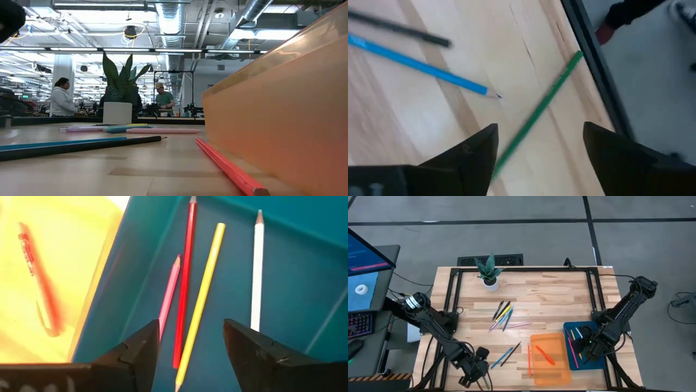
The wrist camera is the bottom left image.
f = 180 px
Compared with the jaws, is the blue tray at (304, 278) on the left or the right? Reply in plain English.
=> Right, as far as I can tell.
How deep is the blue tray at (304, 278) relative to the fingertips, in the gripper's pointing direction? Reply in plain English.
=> Looks like 0.053 m.
